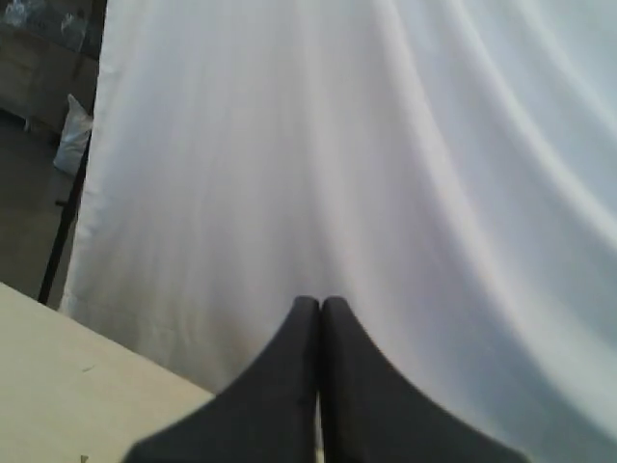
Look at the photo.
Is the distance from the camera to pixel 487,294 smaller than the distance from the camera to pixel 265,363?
nope
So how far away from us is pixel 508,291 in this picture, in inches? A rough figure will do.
38
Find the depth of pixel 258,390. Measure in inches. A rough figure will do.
3
